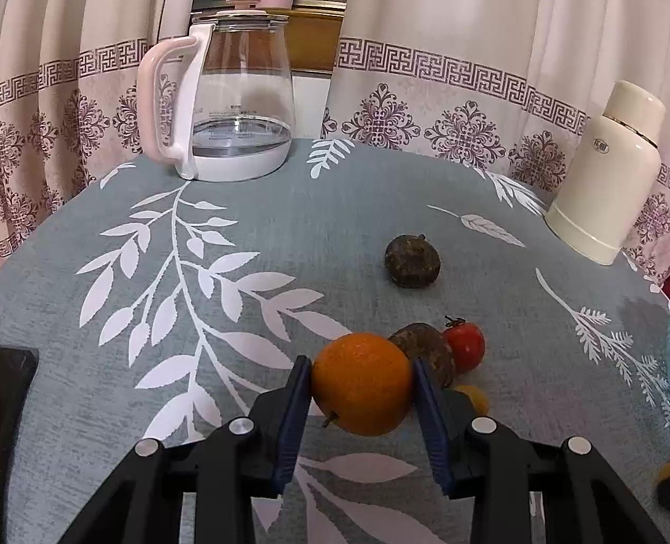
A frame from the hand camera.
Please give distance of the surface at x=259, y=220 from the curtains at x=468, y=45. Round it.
0.45 m.
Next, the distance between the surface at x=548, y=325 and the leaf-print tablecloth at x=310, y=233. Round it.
0.21 m.
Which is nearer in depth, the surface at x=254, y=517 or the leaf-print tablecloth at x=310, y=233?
The surface at x=254, y=517.
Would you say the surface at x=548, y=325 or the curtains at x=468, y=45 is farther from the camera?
The curtains at x=468, y=45.
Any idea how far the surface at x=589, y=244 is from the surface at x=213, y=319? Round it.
0.43 m.
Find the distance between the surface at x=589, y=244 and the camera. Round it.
0.32 m.
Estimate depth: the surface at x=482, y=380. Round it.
0.17 m.
